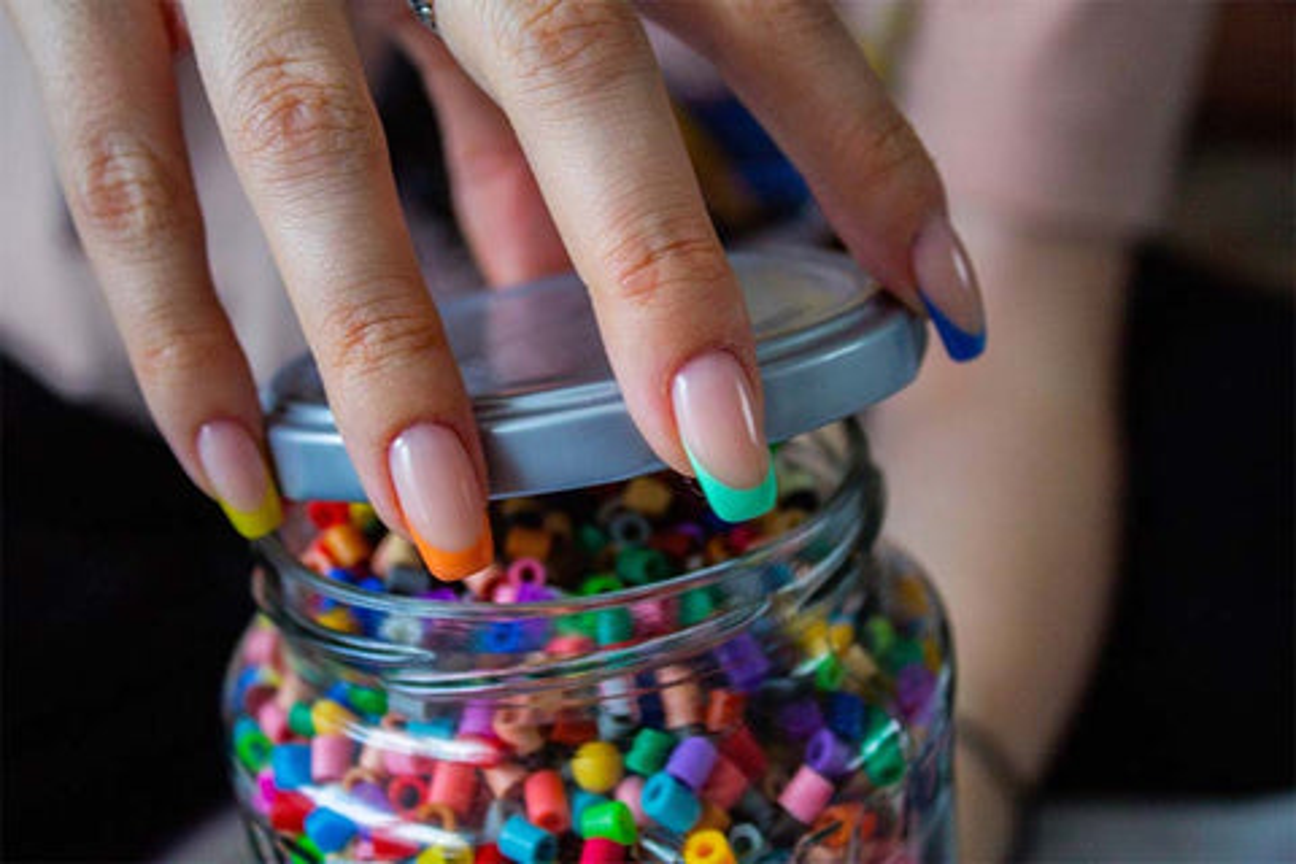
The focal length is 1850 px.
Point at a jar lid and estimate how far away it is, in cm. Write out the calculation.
Location: (579, 390)
Edges: (271, 438), (919, 319)
Span in pixels = √((919 − 271)² + (438 − 319)²) = 659 px
Real span ≈ 7.5 cm
Depth = focal length × real span / span in pixels = 1850 × 7.5 / 659 = 21.1 cm
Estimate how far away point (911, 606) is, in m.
0.254
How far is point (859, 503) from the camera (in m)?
0.237
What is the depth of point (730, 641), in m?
0.223
